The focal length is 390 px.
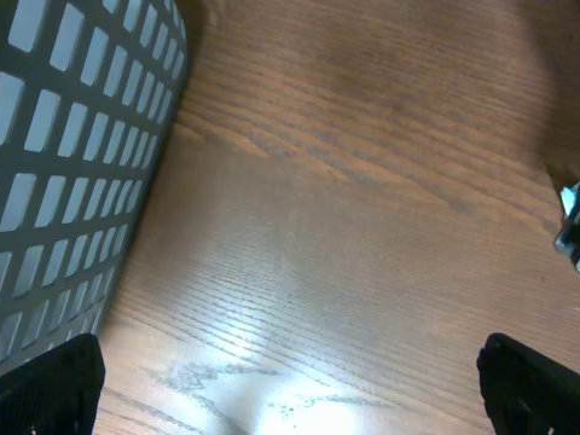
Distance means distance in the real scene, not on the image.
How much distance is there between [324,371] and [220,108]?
25.2 cm

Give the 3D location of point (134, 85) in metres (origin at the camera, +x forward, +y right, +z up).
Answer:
(0.242, -0.096, 0.082)

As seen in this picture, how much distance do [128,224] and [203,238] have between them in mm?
64

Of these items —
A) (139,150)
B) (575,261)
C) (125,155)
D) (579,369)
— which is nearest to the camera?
(575,261)

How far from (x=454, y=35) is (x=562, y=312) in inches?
9.98

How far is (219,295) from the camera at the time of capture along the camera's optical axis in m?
0.353

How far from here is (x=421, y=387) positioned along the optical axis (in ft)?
1.127

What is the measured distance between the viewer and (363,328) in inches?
13.59

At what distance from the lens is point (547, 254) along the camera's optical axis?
0.332 m

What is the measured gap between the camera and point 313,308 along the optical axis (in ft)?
1.141

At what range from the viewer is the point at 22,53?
14.3 centimetres

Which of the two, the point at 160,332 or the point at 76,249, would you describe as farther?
the point at 160,332

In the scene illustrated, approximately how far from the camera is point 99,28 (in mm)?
185

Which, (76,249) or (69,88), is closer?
(69,88)

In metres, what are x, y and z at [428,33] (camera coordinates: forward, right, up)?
(0.334, 0.118, 0.157)

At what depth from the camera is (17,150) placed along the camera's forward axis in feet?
0.517

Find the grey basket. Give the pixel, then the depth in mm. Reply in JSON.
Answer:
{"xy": [18, 181], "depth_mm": 166}

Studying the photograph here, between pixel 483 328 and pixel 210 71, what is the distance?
12.90 inches
